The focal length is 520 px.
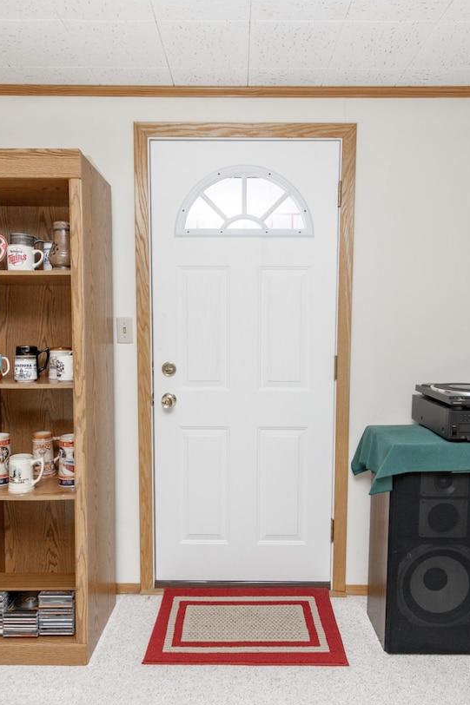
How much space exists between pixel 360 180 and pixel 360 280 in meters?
0.45

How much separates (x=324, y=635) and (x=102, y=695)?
0.92m

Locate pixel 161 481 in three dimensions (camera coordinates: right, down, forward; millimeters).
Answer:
(-357, 625, 2509)

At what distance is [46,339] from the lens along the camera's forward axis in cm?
240

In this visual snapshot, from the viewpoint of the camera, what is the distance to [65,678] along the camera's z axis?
6.36ft

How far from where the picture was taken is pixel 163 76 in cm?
229

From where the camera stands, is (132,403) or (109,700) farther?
(132,403)

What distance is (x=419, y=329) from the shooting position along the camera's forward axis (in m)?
2.44

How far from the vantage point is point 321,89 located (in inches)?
92.7

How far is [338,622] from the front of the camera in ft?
7.50

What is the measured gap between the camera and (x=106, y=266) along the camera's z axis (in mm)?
2315

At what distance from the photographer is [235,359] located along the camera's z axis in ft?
8.08

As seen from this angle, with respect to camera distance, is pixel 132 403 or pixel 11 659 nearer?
pixel 11 659

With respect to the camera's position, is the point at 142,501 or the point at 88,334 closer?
the point at 88,334

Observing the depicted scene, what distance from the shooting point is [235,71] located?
223 cm

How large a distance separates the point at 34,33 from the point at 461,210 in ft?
6.26

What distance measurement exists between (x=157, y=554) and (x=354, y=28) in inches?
93.6

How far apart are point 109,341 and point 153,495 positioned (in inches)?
30.4

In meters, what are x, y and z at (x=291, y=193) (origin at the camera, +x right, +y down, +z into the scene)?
(0.26, -0.73, 2.41)

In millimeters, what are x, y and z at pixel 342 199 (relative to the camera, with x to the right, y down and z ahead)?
(493, -700, 2392)

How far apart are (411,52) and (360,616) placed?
7.85ft
